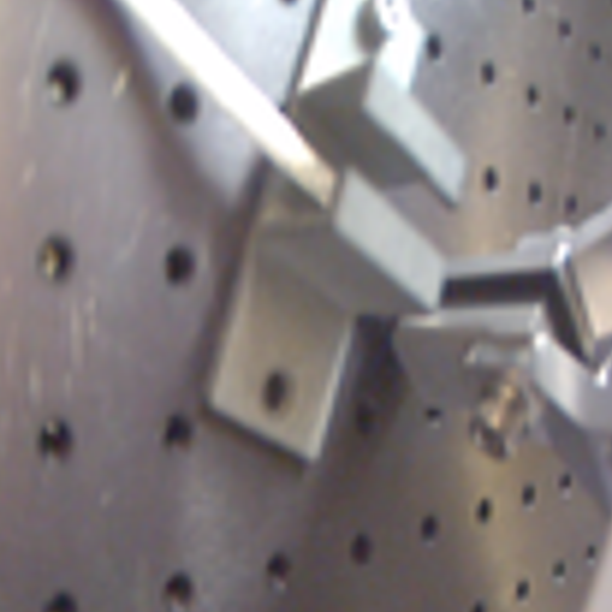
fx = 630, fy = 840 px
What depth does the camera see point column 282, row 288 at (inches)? I'd estimate 4.9 in.
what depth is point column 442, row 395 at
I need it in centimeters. The depth is 12.9 cm.
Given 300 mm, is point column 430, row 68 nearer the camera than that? yes
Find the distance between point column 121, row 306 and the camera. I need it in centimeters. About 10.7 cm.
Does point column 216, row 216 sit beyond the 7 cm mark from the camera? yes
